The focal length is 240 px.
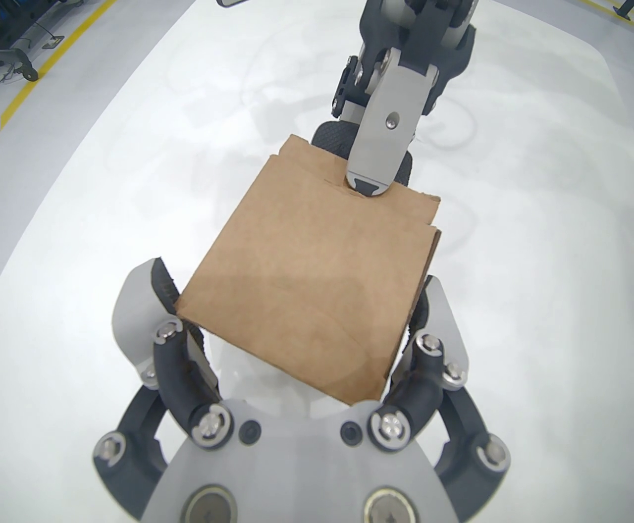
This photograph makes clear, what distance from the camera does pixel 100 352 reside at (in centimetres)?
15.0

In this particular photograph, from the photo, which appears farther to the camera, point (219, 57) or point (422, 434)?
point (219, 57)

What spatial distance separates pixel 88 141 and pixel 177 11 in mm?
1812

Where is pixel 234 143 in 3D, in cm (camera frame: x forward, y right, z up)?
(20.4, -6.0, 10.7)

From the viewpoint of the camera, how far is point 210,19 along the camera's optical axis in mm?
257

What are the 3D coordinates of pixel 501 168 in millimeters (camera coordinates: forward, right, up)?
(209, 183, 90)

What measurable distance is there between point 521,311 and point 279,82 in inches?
11.50

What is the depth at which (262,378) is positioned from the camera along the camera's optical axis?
14.9 cm

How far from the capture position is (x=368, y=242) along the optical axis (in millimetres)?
100

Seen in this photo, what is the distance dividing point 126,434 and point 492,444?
0.11m

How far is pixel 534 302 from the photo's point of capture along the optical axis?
0.564ft

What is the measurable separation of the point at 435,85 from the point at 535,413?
8.31 inches

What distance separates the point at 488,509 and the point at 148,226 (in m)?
0.30

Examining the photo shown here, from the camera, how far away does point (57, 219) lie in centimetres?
17.8

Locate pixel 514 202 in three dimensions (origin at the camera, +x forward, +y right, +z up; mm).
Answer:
(198, 186, 55)

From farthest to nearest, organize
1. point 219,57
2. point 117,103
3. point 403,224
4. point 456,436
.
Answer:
1. point 219,57
2. point 117,103
3. point 403,224
4. point 456,436

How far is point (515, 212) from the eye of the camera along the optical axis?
0.641 ft

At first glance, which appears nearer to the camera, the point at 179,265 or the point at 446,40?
the point at 446,40

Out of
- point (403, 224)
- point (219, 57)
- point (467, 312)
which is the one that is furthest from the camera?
point (219, 57)

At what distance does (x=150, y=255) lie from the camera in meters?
0.17

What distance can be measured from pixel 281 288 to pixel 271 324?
0.046ft

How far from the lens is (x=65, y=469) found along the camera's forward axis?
0.13 metres

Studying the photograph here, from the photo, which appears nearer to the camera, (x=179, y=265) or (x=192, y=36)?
(x=179, y=265)
